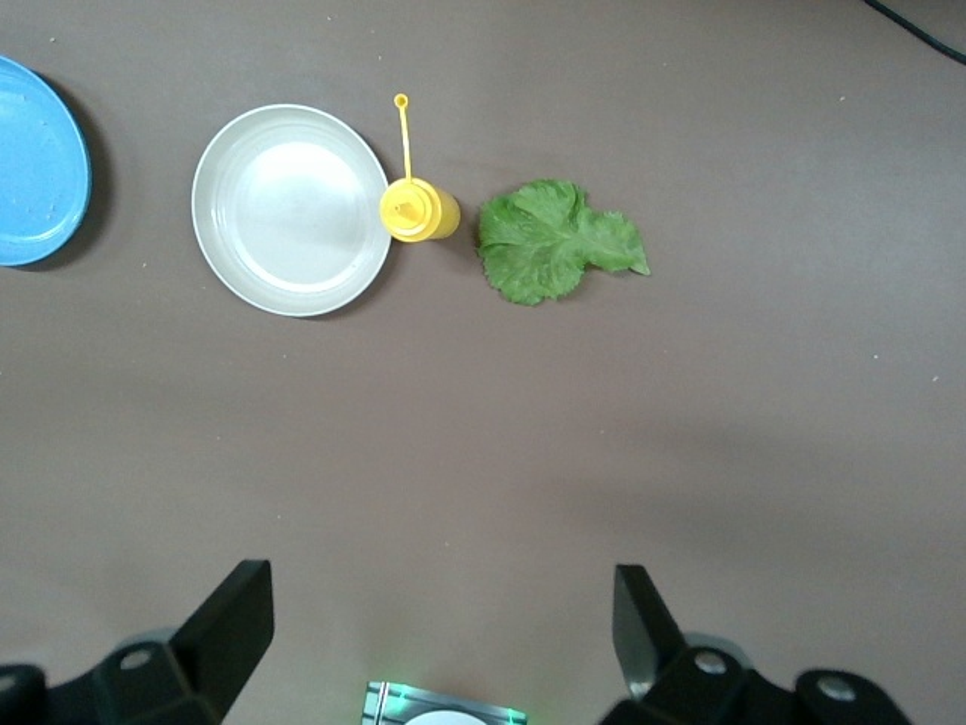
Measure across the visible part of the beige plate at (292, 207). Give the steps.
Real span ≈ 20.0 cm
Edges: (284, 104), (296, 317)
Apparent span = sqrt((296 - 284)^2 + (317 - 104)^2) = 213 px
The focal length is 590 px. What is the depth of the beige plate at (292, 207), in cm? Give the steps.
Depth = focal length * real span / apparent span = 590 * 20.0 / 213 = 55.4 cm
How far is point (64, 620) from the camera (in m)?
0.701
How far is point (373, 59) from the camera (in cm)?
55.1
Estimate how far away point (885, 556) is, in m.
0.626
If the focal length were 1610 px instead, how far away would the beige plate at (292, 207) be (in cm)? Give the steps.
Depth = focal length * real span / apparent span = 1610 * 20.0 / 213 = 151.2 cm
